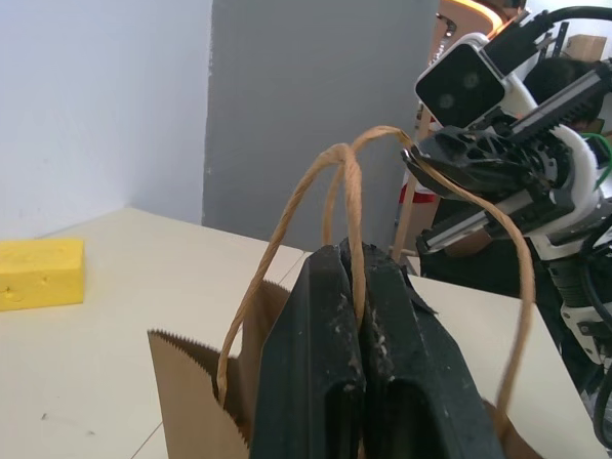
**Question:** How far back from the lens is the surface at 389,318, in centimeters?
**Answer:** 6.4 cm.

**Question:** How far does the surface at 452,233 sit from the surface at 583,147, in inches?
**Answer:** 2.9 in.

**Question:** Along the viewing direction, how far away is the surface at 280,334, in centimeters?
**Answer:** 6.7 cm.

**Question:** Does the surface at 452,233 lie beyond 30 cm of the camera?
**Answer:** No.

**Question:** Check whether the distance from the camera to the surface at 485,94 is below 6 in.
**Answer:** No.

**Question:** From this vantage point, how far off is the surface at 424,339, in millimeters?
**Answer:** 65 mm.

